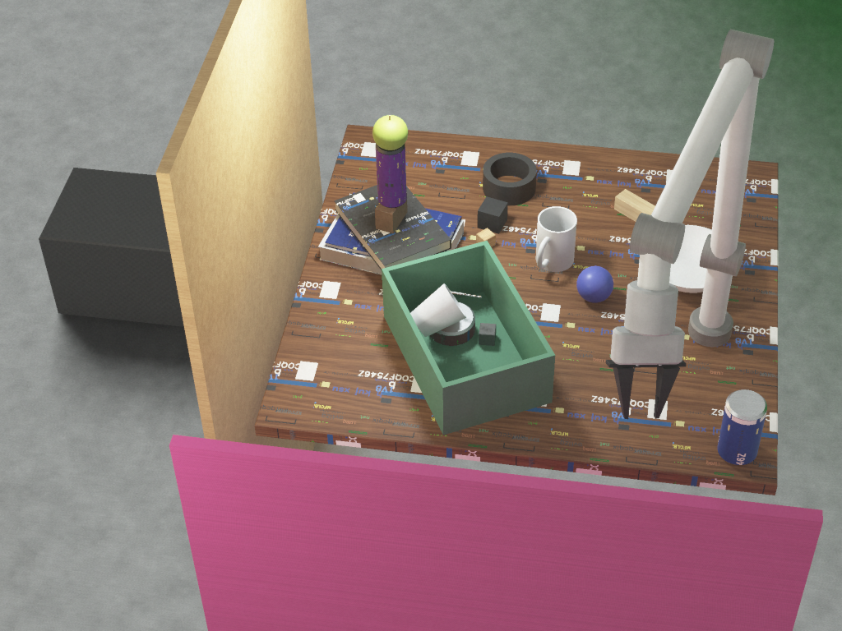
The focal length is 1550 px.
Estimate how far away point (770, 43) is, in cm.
220.1
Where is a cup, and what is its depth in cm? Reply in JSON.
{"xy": [437, 311], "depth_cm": 263.7}
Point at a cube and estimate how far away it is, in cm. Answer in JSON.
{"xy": [487, 334], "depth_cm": 272.7}
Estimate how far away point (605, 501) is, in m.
2.094
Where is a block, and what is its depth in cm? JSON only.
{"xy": [486, 237], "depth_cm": 290.8}
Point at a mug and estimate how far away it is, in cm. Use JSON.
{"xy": [556, 239], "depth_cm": 281.9}
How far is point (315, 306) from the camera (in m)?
2.826
